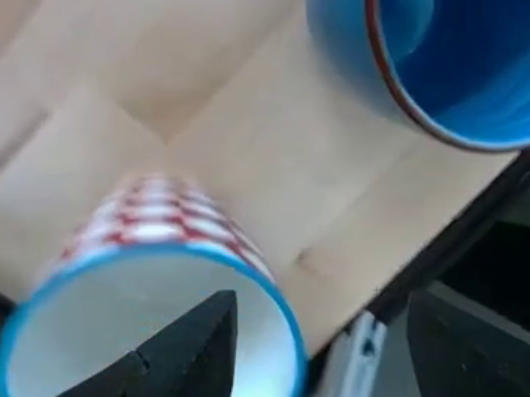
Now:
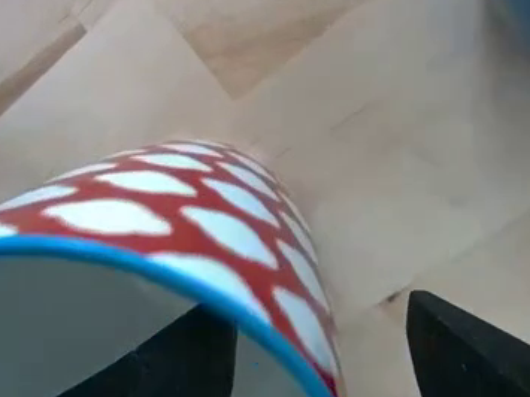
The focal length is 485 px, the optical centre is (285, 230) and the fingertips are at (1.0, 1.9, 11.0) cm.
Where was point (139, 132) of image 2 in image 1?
[104, 180]
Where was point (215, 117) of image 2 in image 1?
[155, 156]
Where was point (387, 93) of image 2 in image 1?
[269, 121]
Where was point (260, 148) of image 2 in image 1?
[192, 172]
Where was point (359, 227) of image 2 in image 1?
[270, 212]
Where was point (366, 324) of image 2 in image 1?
[290, 277]
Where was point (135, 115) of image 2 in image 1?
[97, 168]
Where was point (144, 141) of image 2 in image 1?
[110, 186]
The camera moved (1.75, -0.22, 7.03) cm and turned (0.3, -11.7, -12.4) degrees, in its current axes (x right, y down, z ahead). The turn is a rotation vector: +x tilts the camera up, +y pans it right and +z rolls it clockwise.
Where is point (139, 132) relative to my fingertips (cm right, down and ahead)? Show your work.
Match in image 1: (104, 180)
Lens distortion: small
Corrected for the turn = (104, 180) rotated by (-0.3, 11.7, 12.4) degrees = (223, 160)
Disparity in x = 223 - 139 = 84 px
Pixels from centre = 223 - 285 = -62 px
Depth = (focal length * move right - pixels from centre * move ahead) / disparity = (485 * 1.75 - (-62) * 7.03) / 84 = (848.75 - (-435.86)) / 84 = 1284.61 / 84 = 15.3 cm
Right of the camera = (x - centre x) * depth / focal length = (139 - 285) * 15.3 / 485 = -4.6 cm
Down from the camera = (y - centre y) * depth / focal length = (132 - 230) * 15.3 / 485 = -3.1 cm
Offset = (right, down, depth) - fingertips = (-4.6, -3.1, 15.3) - (1.0, 1.9, 11.0) = (-5.6, -5.0, 4.3) cm
Between the fingers? no
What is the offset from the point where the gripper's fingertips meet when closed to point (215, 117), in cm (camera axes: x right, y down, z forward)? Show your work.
Match in image 1: (155, 156)
Lens distortion: small
Corrected for the turn = (155, 156) rotated by (-0.3, 11.7, 12.4) degrees = (274, 146)
Disparity in x = 274 - 215 = 59 px
Pixels from centre = 274 - 285 = -11 px
Depth = (focal length * move right - pixels from centre * move ahead) / disparity = (485 * 1.75 - (-11) * 7.03) / 59 = (848.75 - (-77.33)) / 59 = 926.08 / 59 = 15.7 cm
Right of the camera = (x - centre x) * depth / focal length = (215 - 285) * 15.7 / 485 = -2.3 cm
Down from the camera = (y - centre y) * depth / focal length = (117 - 230) * 15.7 / 485 = -3.7 cm
Offset = (right, down, depth) - fingertips = (-2.3, -3.7, 15.7) - (1.0, 1.9, 11.0) = (-3.3, -5.6, 4.7) cm
Between the fingers? no
